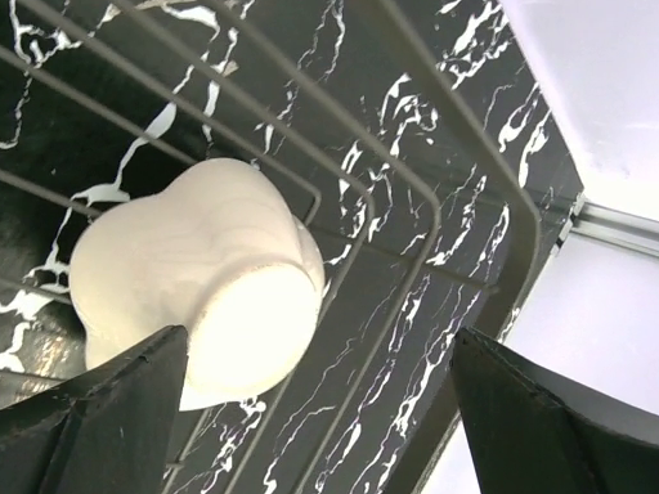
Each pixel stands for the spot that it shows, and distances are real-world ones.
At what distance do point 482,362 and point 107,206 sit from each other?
144 millimetres

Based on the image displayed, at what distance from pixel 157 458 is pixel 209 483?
0.572 feet

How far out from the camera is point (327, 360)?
304mm

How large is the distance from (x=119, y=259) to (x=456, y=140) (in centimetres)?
22.7

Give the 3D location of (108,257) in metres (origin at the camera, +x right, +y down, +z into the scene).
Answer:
(-0.070, 0.004, 0.159)

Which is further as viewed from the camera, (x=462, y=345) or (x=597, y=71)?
(x=597, y=71)

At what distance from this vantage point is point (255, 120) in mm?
219

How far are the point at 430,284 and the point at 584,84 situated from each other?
0.172 meters

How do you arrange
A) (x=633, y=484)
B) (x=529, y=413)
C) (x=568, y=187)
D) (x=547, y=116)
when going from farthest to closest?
1. (x=568, y=187)
2. (x=547, y=116)
3. (x=529, y=413)
4. (x=633, y=484)

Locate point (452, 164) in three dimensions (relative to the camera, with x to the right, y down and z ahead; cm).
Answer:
(7.8, -5.3, 32.4)

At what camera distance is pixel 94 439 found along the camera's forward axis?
8.5cm

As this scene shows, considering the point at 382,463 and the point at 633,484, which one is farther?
the point at 382,463

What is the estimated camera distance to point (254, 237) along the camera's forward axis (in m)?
0.163

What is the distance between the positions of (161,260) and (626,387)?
471mm

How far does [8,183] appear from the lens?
0.539 feet

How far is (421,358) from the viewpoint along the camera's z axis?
377mm

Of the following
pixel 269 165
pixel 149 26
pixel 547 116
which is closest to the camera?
pixel 149 26

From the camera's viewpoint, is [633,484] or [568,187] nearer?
[633,484]

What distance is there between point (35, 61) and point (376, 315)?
0.749ft

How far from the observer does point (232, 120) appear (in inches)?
8.32

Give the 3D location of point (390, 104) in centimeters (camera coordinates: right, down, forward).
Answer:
(3.2, -7.5, 27.0)

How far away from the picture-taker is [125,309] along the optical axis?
0.157m

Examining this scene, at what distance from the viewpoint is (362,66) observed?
249 millimetres
